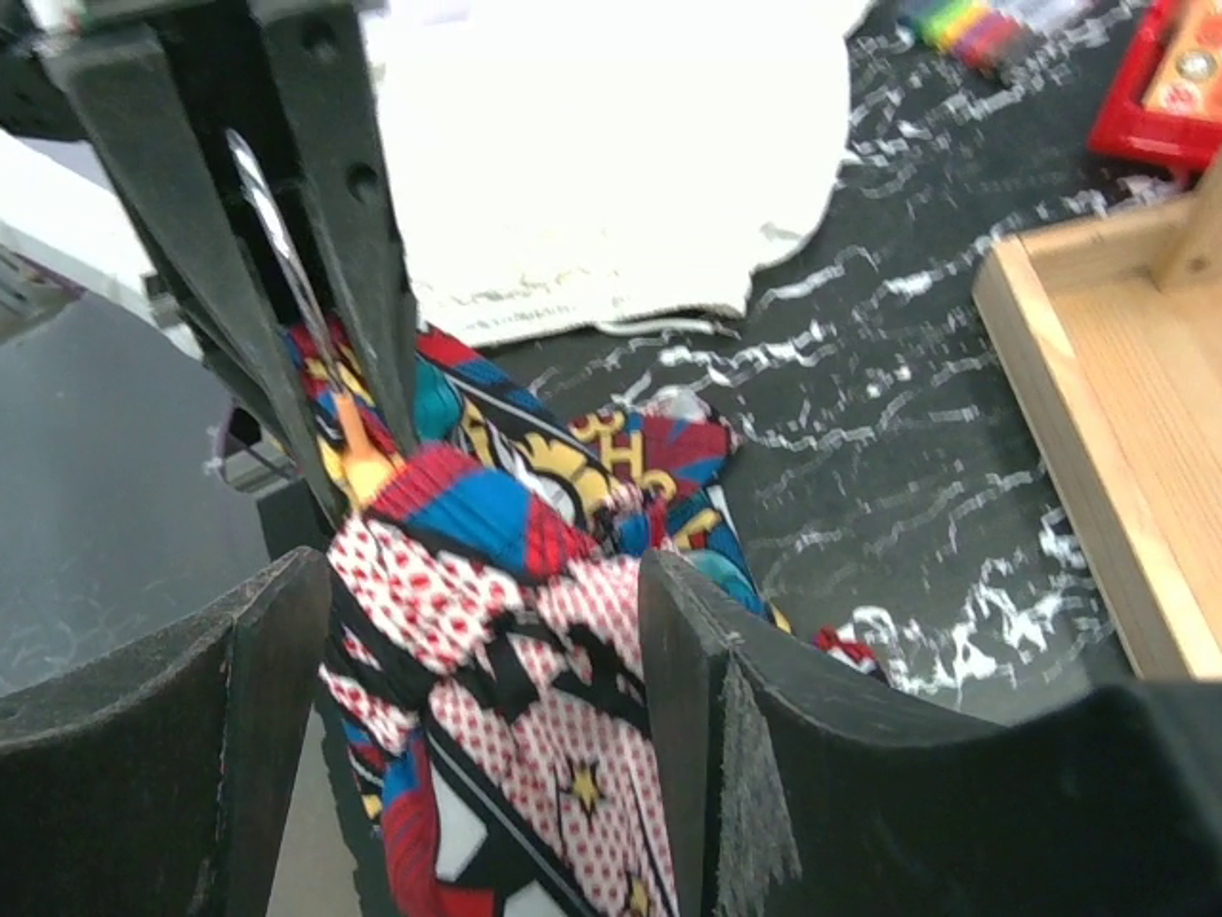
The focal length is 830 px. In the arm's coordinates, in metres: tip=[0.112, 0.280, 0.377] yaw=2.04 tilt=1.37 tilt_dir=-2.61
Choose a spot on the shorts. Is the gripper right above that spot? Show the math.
Shorts: at (514, 652)
Where the gripper would land: (508, 597)
Offset right in the picture ≈ 0.001 m
Offset up in the picture ≈ -0.011 m
Picture right, in the arm's axes = (cos(yaw), sin(yaw)) = (cos(2.04), sin(2.04)) = (-0.452, 0.892)
Picture up, in the arm's axes = (-sin(yaw), cos(yaw)) = (-0.892, -0.452)
Move = offset right * picture right + offset up * picture up = 0.001 * (-0.452, 0.892) + (-0.011) * (-0.892, -0.452) = (0.009, 0.006) m
Goal = tip + move = (0.112, 0.280) + (0.009, 0.006) = (0.121, 0.286) m
Length of the move = sqrt(0.009^2 + 0.006^2) = 0.011 m
Lined up (within 0.02 m)? 0.011 < 0.02, so yes
